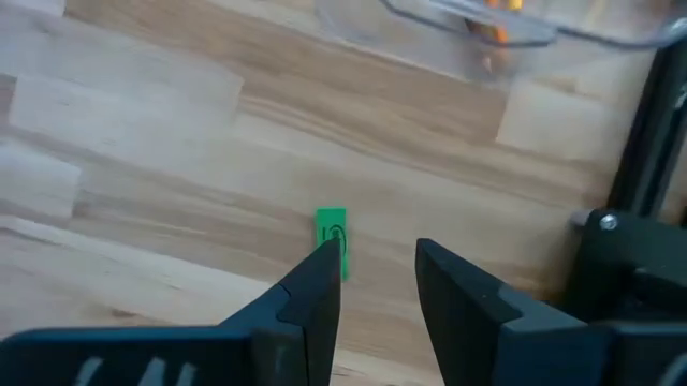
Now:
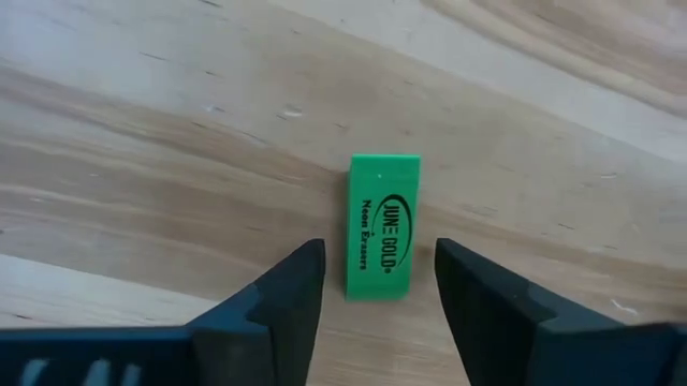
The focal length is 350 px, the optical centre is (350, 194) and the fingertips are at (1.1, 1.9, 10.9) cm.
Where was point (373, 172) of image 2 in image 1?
[326, 215]
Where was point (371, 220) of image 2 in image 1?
[327, 236]
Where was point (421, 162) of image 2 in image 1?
[346, 210]
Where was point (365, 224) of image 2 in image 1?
[323, 238]
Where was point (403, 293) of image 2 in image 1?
[348, 276]
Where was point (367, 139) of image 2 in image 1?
[323, 202]
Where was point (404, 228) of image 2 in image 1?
[342, 240]
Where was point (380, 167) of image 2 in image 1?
[329, 213]
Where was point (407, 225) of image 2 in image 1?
[343, 239]
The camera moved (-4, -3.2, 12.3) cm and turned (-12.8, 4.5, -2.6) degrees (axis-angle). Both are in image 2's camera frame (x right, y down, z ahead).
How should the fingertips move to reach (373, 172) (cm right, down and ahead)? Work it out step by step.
Match in image 1: (326, 215)
Lens distortion: small
Corrected for the turn = (326, 215) rotated by (12.8, -4.5, 2.6) degrees = (298, 134)
Shift in x = 298 - 373 = -75 px
Pixels from centre = 298 - 350 = -52 px
Depth = (focal length · move right - pixels from centre · move ahead) / shift = (350 · (-4) - (-52) · 12.3) / (-75) = (-1400 - (-639.6)) / (-75) = -760.4 / (-75) = 10.1 cm
Right of the camera = (x - centre x) · depth / focal length = (373 - 350) · 10.1 / 350 = 0.7 cm
Down from the camera = (y - centre y) · depth / focal length = (172 - 194) · 10.1 / 350 = -0.6 cm
Offset = (right, down, depth) - fingertips = (0.7, -0.6, 10.1) - (1.1, 1.9, 10.9) = (-0.4, -2.5, -0.8) cm
Between the fingers? no
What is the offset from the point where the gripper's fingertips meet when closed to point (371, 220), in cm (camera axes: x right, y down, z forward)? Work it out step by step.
Match in image 1: (327, 236)
Lens distortion: small
Corrected for the turn = (327, 236) rotated by (12.8, -4.5, 2.6) degrees = (299, 156)
Shift in x = 299 - 371 = -72 px
Pixels from centre = 299 - 350 = -51 px
Depth = (focal length · move right - pixels from centre · move ahead) / shift = (350 · (-4) - (-51) · 12.3) / (-72) = (-1400 - (-627.3)) / (-72) = -772.7 / (-72) = 10.7 cm
Right of the camera = (x - centre x) · depth / focal length = (371 - 350) · 10.7 / 350 = 0.6 cm
Down from the camera = (y - centre y) · depth / focal length = (220 - 194) · 10.7 / 350 = 0.8 cm
Offset = (right, down, depth) - fingertips = (0.6, 0.8, 10.7) - (1.1, 1.9, 10.9) = (-0.5, -1.1, -0.2) cm
Between the fingers? maybe
